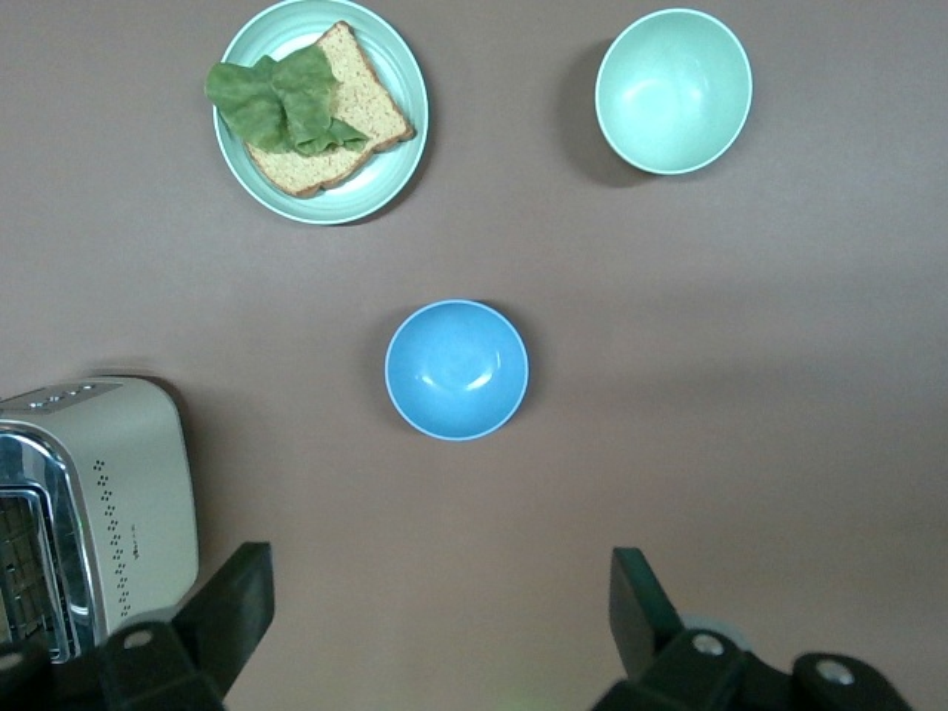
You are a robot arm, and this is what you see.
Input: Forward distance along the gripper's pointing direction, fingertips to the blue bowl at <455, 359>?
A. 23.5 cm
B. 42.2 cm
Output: B
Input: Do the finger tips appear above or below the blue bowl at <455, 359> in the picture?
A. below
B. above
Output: A
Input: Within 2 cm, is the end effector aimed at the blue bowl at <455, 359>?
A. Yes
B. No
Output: B
